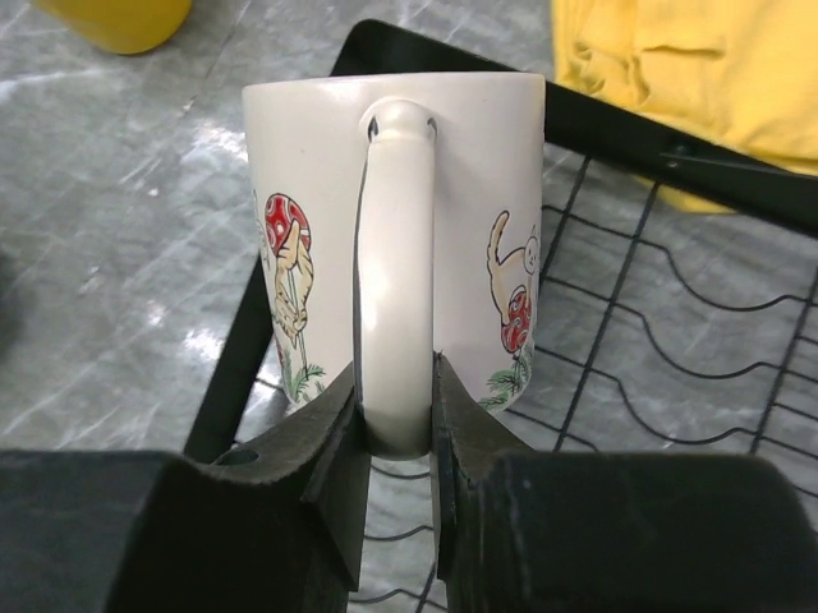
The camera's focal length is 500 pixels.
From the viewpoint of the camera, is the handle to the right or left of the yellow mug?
right
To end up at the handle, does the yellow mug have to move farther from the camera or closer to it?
closer
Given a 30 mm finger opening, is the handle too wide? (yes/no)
no
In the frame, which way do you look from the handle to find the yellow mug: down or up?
up
